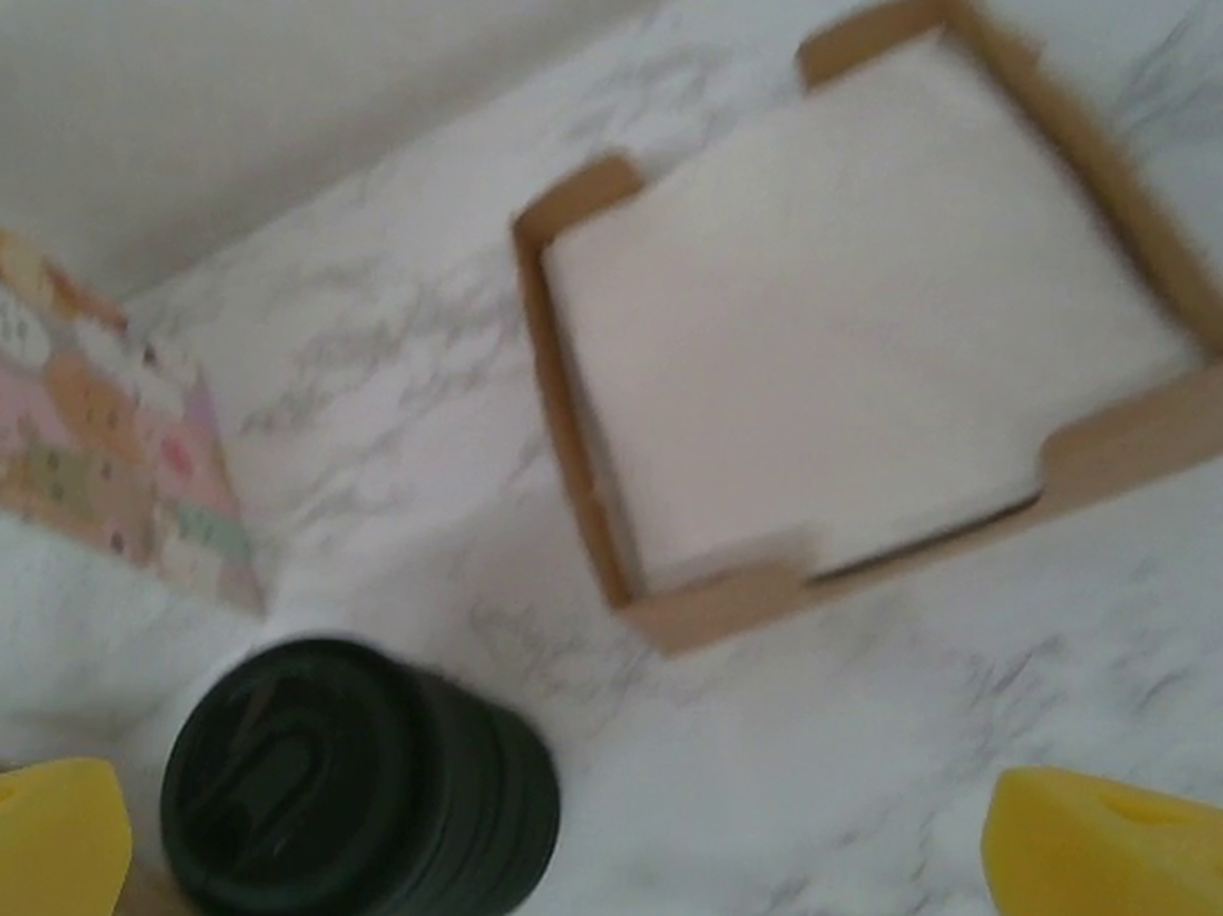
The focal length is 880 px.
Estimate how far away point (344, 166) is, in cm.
59.0
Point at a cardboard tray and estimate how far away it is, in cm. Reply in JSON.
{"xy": [1177, 426], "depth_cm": 26.4}
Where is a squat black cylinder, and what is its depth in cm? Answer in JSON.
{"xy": [344, 794], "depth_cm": 24.3}
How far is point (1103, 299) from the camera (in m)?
0.295
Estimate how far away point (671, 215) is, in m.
0.387
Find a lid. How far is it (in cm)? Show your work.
Pixel: (295, 801)
Edge pixels: (164, 784), (424, 791)
Size in the image = sqrt((424 - 164)^2 + (791 - 784)^2) = 260 px
Real size ≈ 7.7 cm
Depth = focal length * real size / size in the image = 880 * 7.7 / 260 = 26.1 cm
